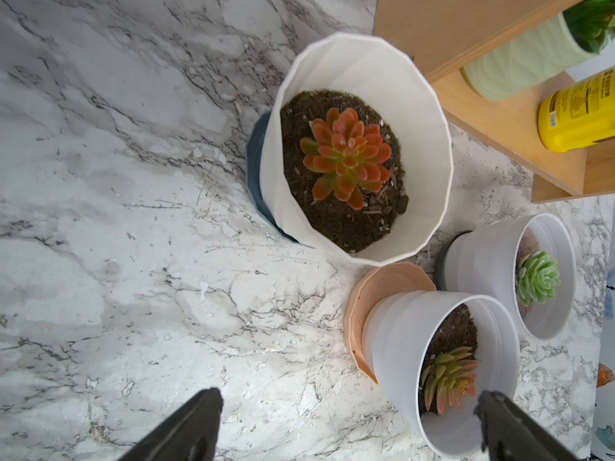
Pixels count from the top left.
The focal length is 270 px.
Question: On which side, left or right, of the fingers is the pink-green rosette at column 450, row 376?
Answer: Confirmed: right.

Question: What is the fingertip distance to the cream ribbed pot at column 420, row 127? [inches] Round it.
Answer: roughly 8 inches

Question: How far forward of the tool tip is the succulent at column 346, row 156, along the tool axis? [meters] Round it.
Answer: 0.13 meters or so.

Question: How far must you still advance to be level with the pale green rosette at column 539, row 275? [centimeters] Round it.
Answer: Around 19 centimeters to go.

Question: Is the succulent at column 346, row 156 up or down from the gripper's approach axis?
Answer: For pointing at the succulent at column 346, row 156, the required vertical shift in the gripper's frame is up.

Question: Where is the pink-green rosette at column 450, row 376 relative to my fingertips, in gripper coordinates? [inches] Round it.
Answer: The TCP reaches the pink-green rosette at column 450, row 376 after a tool-frame translation of 4 inches to the right, 5 inches down and 4 inches forward.

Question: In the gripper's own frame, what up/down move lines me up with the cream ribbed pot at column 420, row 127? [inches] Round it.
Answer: The TCP, moving up or down in the gripper's frame to center on the cream ribbed pot at column 420, row 127, needs to go 3 inches up.

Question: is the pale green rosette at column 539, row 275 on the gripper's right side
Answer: Yes.

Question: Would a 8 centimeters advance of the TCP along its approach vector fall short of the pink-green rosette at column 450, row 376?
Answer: Yes.

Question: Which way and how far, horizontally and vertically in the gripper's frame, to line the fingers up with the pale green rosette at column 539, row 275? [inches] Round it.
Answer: It's 8 inches to the right and 3 inches down.

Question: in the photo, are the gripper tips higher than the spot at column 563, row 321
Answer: No.

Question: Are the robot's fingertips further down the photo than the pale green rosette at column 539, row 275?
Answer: Yes.

